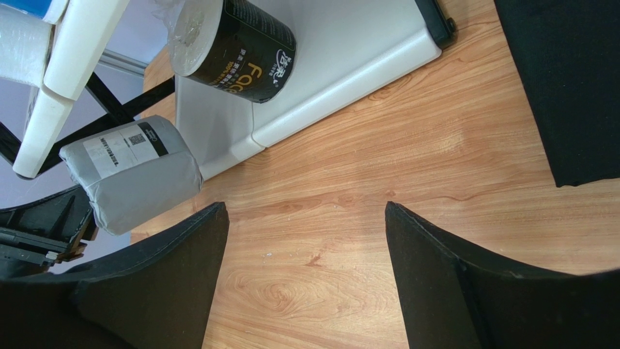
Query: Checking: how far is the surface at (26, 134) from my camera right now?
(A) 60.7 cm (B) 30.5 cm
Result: B
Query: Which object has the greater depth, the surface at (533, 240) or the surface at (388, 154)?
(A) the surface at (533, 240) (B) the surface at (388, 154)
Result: B
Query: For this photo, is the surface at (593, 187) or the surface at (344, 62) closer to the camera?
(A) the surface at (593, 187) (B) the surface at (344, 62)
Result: A
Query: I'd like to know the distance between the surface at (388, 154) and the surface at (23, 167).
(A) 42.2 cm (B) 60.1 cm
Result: A
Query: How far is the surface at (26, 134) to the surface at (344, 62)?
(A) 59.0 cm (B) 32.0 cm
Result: B
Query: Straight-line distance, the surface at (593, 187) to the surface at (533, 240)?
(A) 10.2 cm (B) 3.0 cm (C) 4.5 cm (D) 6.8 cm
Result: C
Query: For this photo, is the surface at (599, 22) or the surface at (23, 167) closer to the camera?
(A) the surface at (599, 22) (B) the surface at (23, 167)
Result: A
